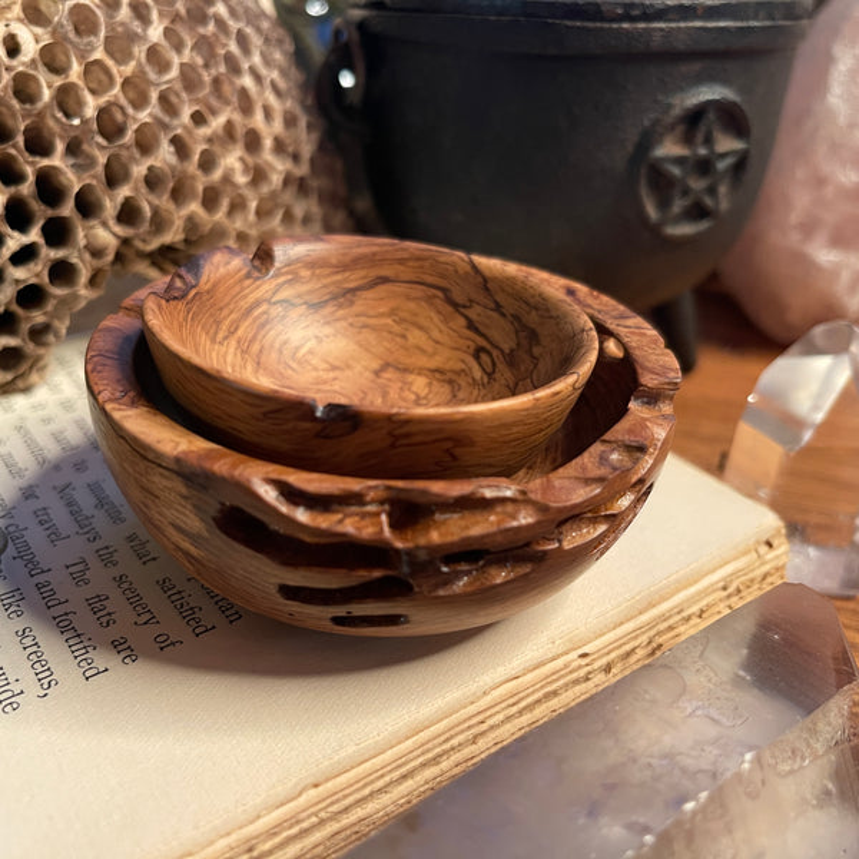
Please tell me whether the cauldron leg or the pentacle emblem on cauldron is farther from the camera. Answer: cauldron leg
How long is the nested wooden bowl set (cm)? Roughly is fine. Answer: 7
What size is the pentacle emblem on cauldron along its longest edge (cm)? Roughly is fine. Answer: 3
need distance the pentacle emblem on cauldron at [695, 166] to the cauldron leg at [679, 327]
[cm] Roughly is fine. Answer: 5
